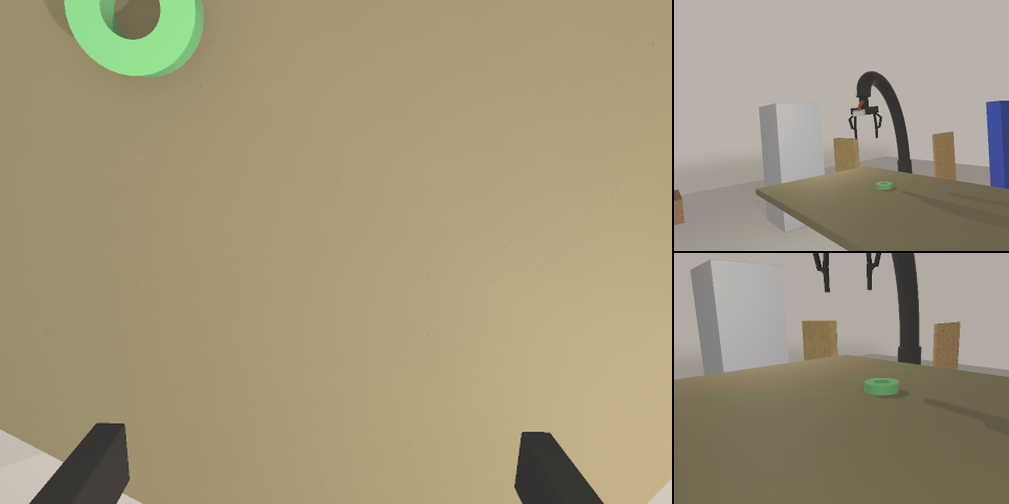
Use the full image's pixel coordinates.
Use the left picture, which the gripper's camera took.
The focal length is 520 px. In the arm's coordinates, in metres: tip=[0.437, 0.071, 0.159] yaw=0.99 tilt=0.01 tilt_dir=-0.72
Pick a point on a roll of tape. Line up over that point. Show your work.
Roll of tape: at (103, 30)
Going straight down, the gripper lands at: (328, 245)
Offset right in the image: about -0.121 m
Offset up in the image: about 0.121 m
Image right, in the arm's axes = (cos(yaw), sin(yaw)) = (cos(0.99), sin(0.99)) = (0.549, 0.836)
Image up, in the arm's axes = (-sin(yaw), cos(yaw)) = (-0.836, 0.549)
Move = offset right * image right + offset up * image up = -0.121 * (0.549, 0.836) + 0.121 * (-0.836, 0.549) = (-0.168, -0.035) m
New position = tip + move = (0.437, 0.071) + (-0.168, -0.035) = (0.269, 0.036) m
Length of the move = sqrt((-0.168)^2 + (-0.035)^2) = 0.172 m
Lined up already (within 0.02 m)? 0.172 >= 0.02, so no
